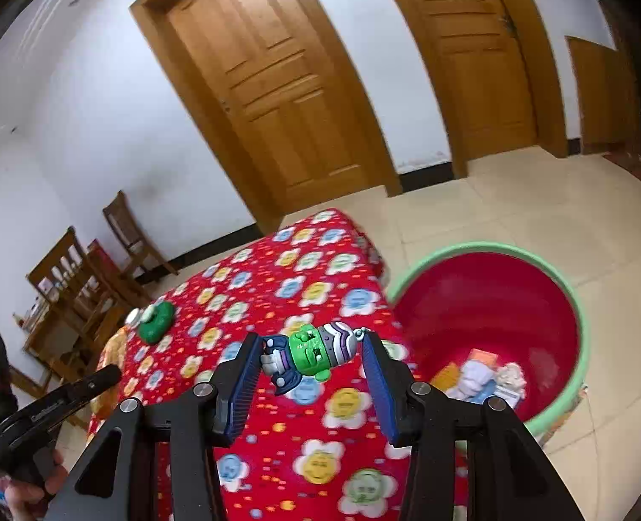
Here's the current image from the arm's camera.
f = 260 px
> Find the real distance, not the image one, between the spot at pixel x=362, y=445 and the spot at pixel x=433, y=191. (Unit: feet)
4.9
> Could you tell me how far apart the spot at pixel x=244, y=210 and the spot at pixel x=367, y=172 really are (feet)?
2.8
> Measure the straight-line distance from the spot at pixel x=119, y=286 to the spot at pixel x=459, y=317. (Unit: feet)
5.7
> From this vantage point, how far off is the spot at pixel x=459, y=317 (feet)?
1.1
